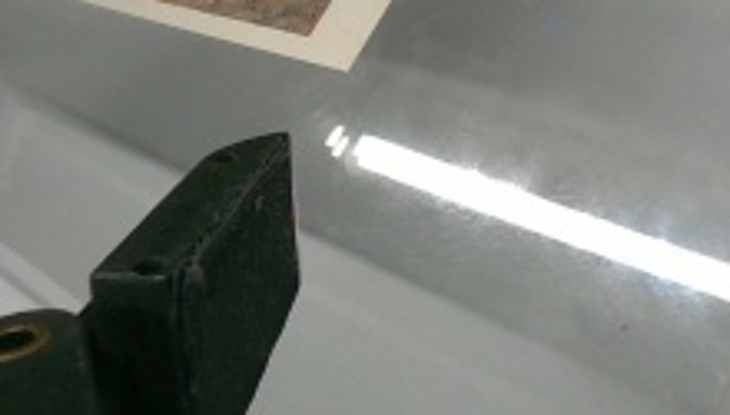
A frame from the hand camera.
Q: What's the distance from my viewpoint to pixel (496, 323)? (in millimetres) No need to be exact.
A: 159 millimetres
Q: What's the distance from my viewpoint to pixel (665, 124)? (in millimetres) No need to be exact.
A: 162 millimetres
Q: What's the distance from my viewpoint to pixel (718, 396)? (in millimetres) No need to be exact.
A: 122 millimetres
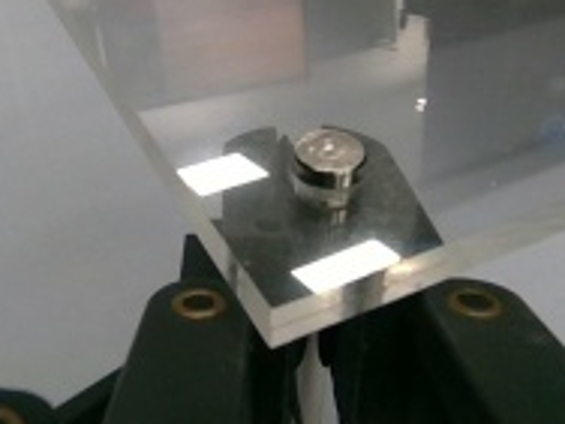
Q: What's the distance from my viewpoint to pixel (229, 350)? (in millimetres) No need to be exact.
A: 68 millimetres
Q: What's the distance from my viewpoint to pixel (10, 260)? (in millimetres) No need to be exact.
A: 127 millimetres
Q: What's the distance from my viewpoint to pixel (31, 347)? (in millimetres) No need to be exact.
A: 118 millimetres
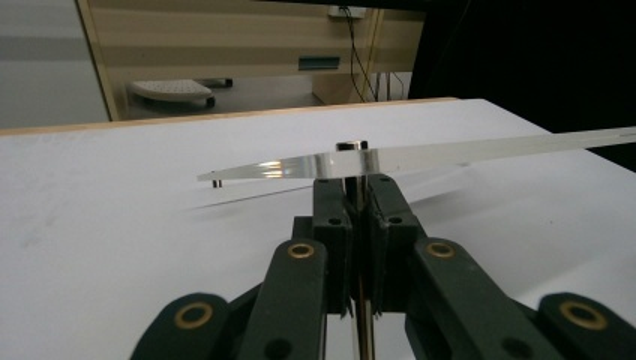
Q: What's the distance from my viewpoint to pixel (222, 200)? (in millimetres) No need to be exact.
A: 303 millimetres
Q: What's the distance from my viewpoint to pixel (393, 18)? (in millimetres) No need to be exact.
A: 1458 millimetres
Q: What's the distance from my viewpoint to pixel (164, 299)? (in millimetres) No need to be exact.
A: 215 millimetres
